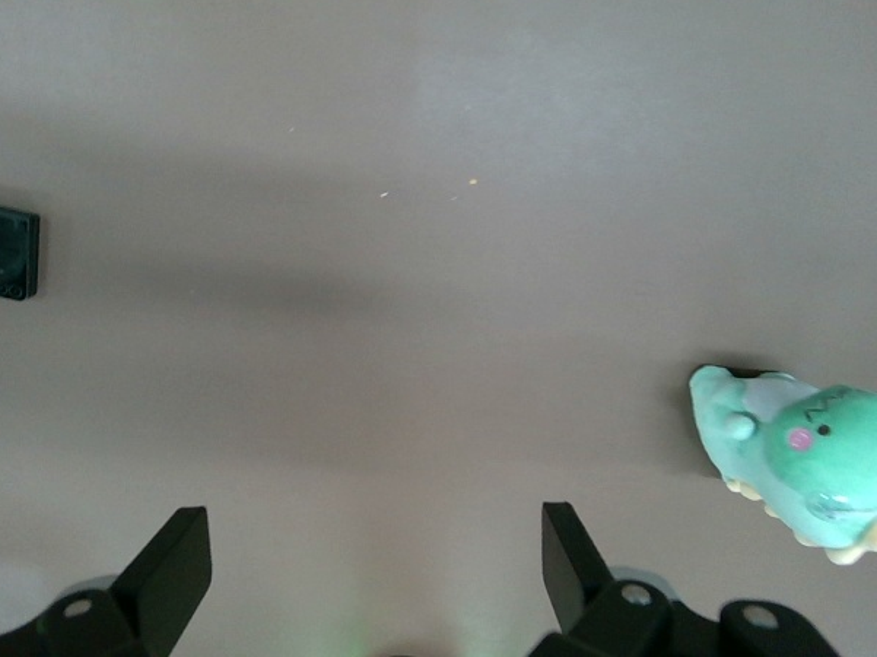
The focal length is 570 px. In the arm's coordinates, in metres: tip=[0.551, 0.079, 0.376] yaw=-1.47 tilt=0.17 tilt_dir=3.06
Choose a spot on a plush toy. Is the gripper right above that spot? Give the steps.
Plush toy: pixel (791, 444)
Going straight down, the gripper lands at: (410, 258)
Offset right in the image ≈ 0.293 m
Offset up in the image ≈ -0.118 m
Image right, in the arm's axes = (cos(yaw), sin(yaw)) = (cos(-1.47), sin(-1.47)) = (0.101, -0.995)
Image up, in the arm's axes = (-sin(yaw), cos(yaw)) = (0.995, 0.101)
Move = offset right × image right + offset up × image up = 0.293 × (0.101, -0.995) + (-0.118) × (0.995, 0.101) = (-0.088, -0.303) m
Goal = tip + move = (0.551, 0.079) + (-0.088, -0.303) = (0.463, -0.224) m
Length of the move = √((-0.088)² + (-0.303)²) = 0.316 m
Lined up (within 0.02 m)? 0.316 ≥ 0.02, so no
